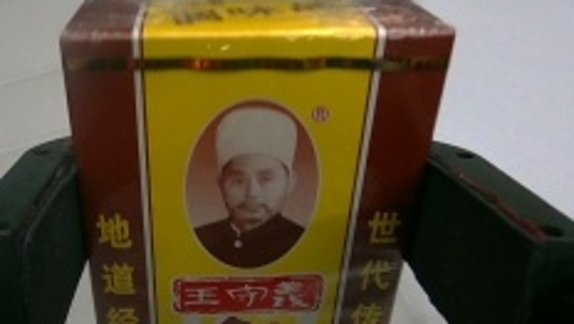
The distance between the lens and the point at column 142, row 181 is 9 cm.
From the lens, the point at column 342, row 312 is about 11 cm away.
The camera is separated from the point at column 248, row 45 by 8 cm.
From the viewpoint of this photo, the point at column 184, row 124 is 8 cm away.
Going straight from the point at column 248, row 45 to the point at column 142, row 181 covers 3 cm.
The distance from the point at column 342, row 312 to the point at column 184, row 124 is 5 cm.
